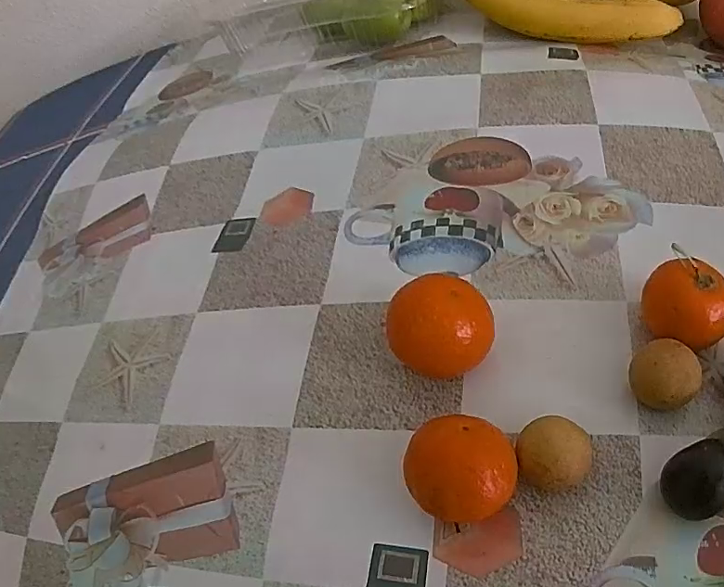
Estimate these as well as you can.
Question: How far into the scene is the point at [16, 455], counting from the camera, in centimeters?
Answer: About 25.4 cm.

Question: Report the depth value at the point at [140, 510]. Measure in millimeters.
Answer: Around 213 mm.

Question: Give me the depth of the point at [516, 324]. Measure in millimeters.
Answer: 224 mm.

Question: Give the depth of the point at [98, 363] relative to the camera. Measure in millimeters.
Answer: That's 274 mm.

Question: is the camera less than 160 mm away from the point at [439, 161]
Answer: no

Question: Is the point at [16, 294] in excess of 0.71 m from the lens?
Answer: no

